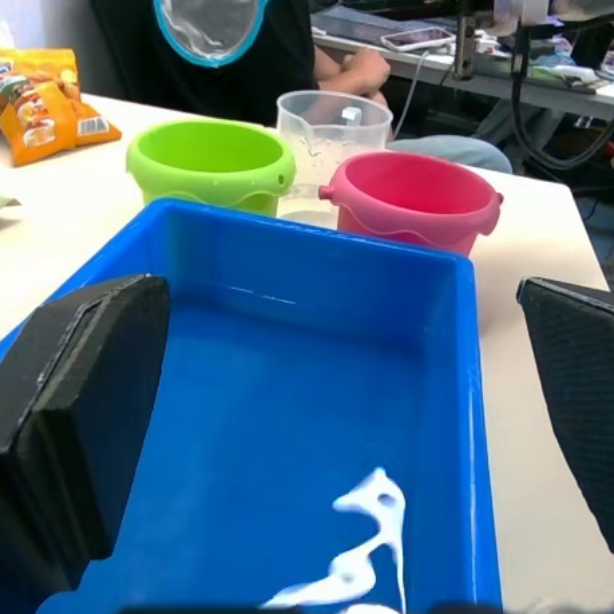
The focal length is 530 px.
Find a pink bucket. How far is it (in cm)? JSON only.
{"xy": [416, 199], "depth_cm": 41.3}
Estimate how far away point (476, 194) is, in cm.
37.8
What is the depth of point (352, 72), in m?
1.015
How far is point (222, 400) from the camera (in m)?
0.277
